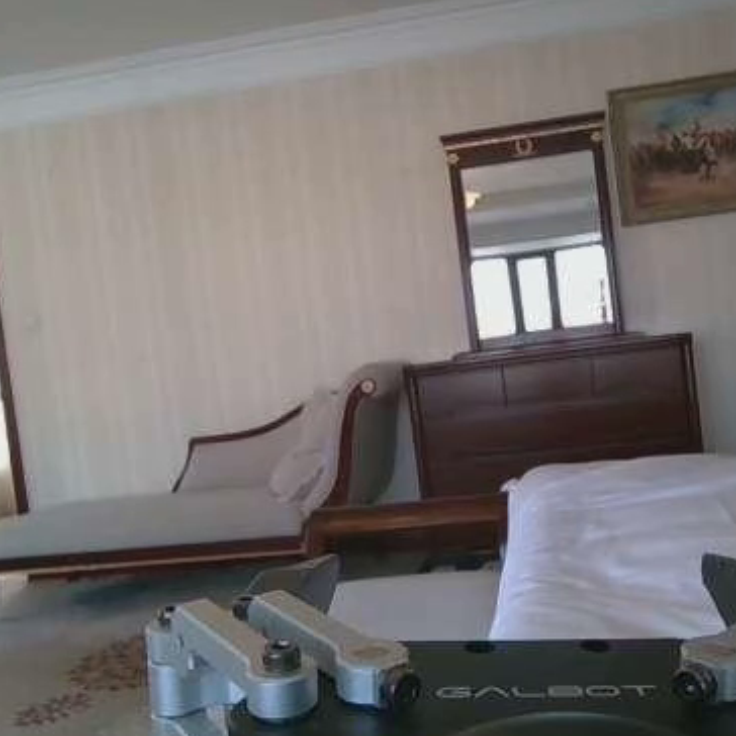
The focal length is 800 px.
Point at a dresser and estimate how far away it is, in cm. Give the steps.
Pixel: (496, 413)
Endpoints: (412, 432), (695, 394)
Apparent size = √((695 − 412)² + (432 − 394)²) = 286 px
Actual size ≈ 114.3 cm
Distance = focal length × actual size / apparent size = 800 × 114.3 / 286 = 319.7 cm
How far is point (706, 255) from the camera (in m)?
3.56
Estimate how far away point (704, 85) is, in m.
3.50
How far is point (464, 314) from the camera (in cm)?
370.2
